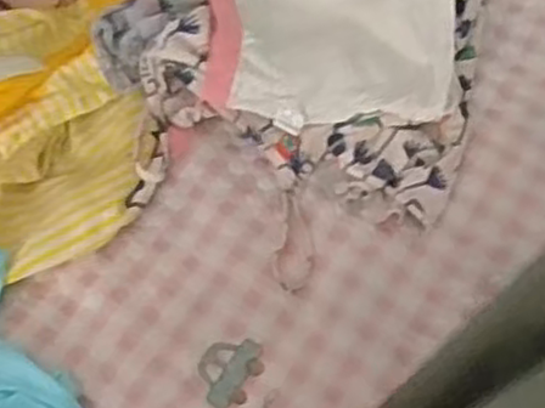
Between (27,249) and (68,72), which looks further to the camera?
(68,72)

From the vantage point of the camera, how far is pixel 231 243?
0.62 metres

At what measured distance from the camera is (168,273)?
60.9 centimetres

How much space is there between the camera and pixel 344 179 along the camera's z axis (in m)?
0.62

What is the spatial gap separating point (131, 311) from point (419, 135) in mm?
235

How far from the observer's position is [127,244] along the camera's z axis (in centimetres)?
62.4

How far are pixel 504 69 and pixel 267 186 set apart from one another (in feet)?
0.67

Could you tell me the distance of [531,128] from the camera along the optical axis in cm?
64.4

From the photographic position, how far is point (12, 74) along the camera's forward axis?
2.184 ft

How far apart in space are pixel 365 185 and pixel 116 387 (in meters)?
0.21

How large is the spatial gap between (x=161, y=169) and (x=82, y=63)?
0.11 metres

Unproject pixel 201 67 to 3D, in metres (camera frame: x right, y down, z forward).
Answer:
(-0.052, -0.101, 0.656)

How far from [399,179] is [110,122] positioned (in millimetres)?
221

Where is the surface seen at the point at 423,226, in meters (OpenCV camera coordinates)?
(0.105, 0.016, 0.607)

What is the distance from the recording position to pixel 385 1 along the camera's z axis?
65.4cm

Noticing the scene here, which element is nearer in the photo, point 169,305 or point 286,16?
point 169,305

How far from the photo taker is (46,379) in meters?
0.57

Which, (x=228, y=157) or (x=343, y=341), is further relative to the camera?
(x=228, y=157)

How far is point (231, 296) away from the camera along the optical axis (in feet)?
1.97

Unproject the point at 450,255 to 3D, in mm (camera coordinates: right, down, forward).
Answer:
(126, 36, 616)

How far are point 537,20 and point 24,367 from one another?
45.6 centimetres
